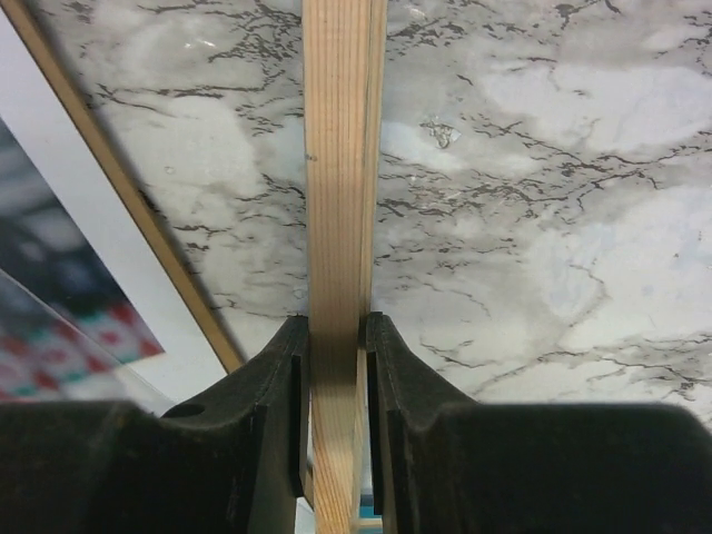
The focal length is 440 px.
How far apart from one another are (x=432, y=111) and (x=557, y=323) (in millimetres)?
95

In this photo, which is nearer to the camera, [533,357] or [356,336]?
[356,336]

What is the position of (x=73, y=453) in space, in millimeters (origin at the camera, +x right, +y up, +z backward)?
(-21, -13, -32)

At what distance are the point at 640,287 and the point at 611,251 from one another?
2.2 cm

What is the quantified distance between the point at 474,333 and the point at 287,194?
0.087 metres

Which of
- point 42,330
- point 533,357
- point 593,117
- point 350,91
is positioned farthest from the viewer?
point 533,357

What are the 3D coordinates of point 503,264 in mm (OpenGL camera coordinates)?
(50, 2, -150)

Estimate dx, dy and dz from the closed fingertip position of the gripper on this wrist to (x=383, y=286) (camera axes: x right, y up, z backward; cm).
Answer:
(1.4, 1.4, -0.3)

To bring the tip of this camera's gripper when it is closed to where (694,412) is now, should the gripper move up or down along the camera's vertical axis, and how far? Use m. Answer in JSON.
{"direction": "down", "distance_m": 0.045}

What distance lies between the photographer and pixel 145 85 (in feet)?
0.378

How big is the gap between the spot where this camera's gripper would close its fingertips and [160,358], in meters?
0.068

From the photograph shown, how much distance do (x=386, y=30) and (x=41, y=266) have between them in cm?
12.5

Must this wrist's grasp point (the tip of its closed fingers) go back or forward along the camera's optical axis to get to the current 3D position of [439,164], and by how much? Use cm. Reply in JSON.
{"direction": "back", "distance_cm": 1.8}

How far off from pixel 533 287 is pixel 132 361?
5.79 inches

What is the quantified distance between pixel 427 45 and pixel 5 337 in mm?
167

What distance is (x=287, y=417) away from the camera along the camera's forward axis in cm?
9.5

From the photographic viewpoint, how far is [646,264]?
0.153 m

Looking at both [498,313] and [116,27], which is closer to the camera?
[116,27]

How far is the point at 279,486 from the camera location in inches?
3.41

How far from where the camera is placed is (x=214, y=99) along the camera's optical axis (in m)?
0.118

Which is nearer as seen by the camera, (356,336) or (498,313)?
(356,336)

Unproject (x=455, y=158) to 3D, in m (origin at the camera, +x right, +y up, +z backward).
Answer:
(0.029, 0.033, -0.130)

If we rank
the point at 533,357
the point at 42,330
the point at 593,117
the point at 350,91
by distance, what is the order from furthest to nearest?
the point at 533,357 > the point at 42,330 > the point at 593,117 > the point at 350,91

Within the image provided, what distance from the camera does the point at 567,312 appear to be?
162mm

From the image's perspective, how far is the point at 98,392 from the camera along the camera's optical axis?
16.4 centimetres

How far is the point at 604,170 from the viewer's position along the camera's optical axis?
13.5cm

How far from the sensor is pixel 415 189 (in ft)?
0.442
